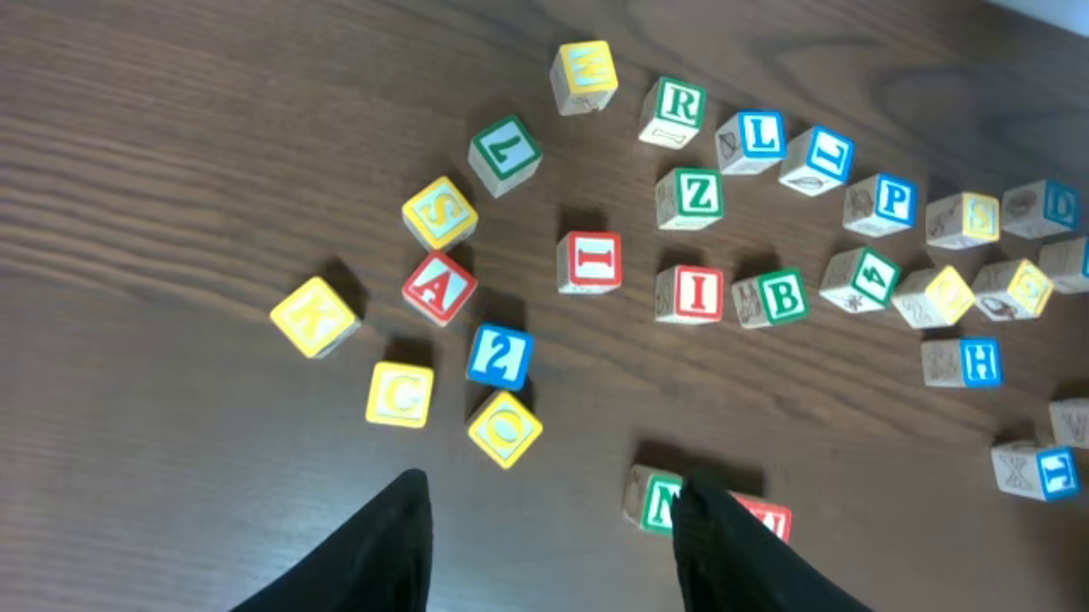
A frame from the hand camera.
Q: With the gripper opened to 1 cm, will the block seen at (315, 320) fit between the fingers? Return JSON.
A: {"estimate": false}
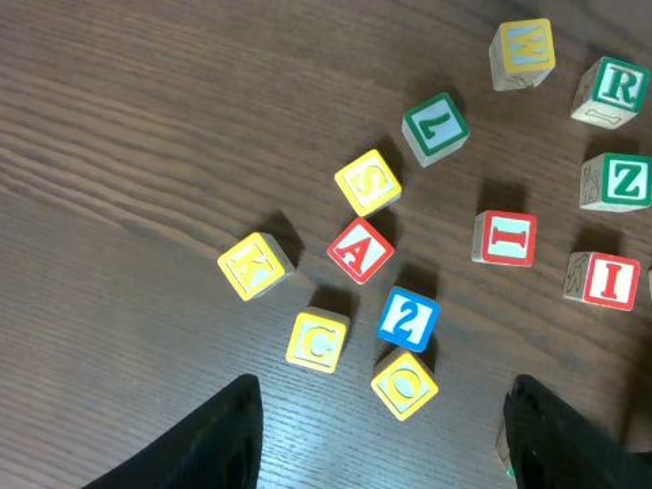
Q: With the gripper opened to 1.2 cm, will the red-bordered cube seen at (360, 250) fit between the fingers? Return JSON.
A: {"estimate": false}
